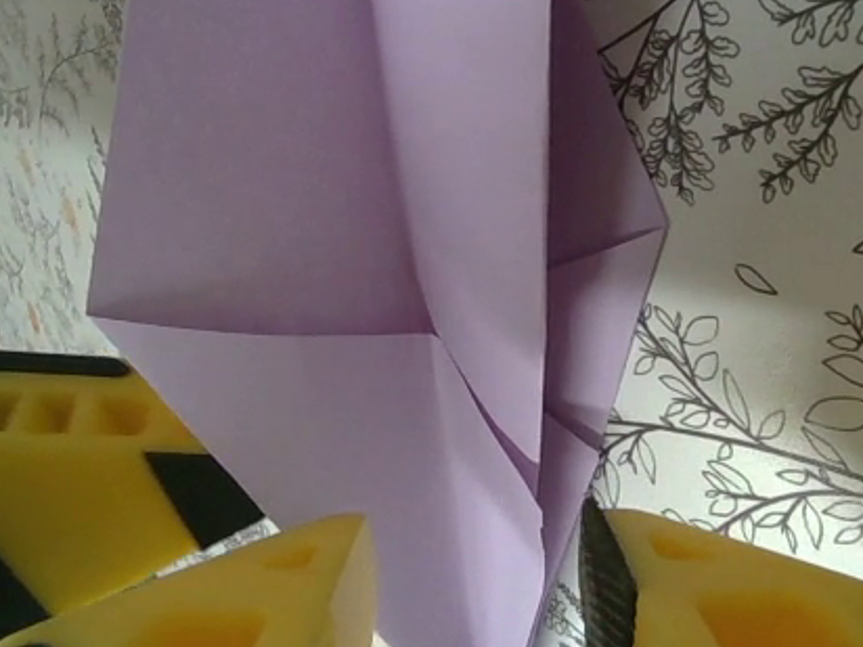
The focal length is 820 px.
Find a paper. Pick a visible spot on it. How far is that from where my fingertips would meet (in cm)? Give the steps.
Where the fingertips would meet: at (483, 547), depth ~ 9.3 cm
Paper: at (380, 220), depth ~ 13.1 cm
Ahead = object depth - fingertip depth = 13.1 - 9.3 = 3.8 cm
Right of the fingertips ~ -1.6 cm
Down from the fingertips ~ -3.8 cm
Straight-line distance = sqrt(ahead**2 + right**2 + down**2) = sqrt(3.8**2 + (-1.6)**2 + (-3.8)**2) = 5.6 cm
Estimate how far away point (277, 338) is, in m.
0.13
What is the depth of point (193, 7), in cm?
11.6
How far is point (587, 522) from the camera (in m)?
0.10
